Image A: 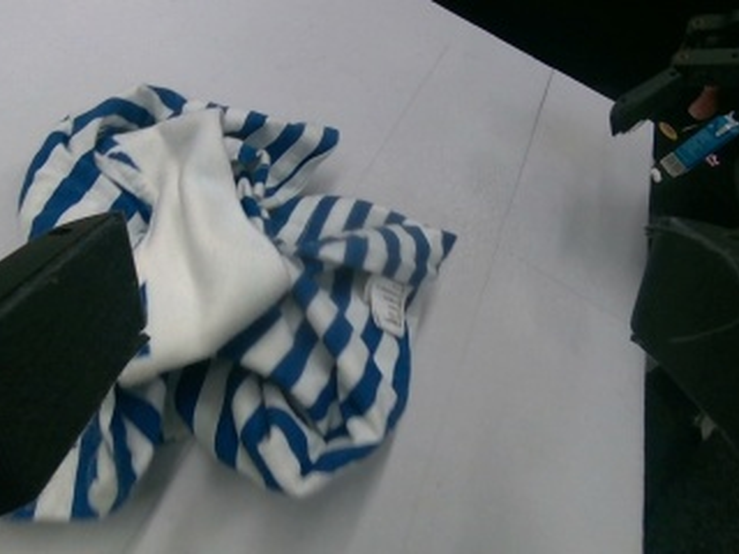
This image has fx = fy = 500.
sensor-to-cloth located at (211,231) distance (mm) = 168
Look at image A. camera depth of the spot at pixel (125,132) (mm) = 215
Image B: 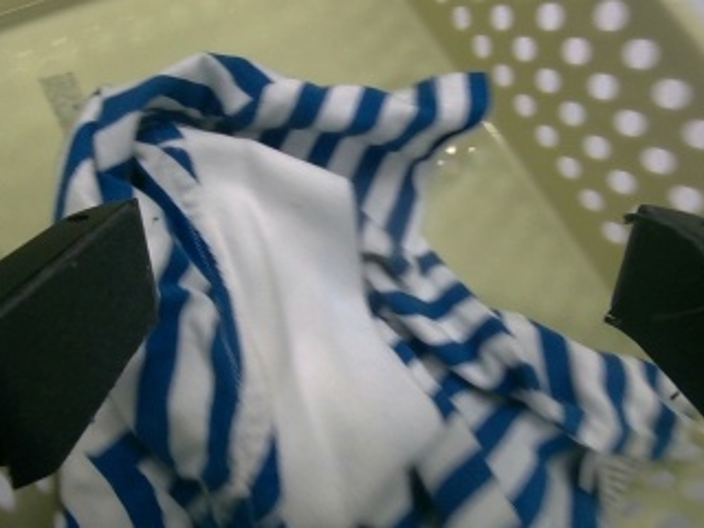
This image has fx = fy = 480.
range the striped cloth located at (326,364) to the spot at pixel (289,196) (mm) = 50
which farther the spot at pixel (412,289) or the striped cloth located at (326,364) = spot at pixel (412,289)
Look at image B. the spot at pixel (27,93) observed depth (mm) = 183
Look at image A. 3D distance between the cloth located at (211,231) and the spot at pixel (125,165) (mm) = 68
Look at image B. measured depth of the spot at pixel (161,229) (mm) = 125
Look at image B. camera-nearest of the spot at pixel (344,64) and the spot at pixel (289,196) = spot at pixel (289,196)
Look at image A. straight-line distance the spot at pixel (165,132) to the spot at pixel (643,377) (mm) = 288
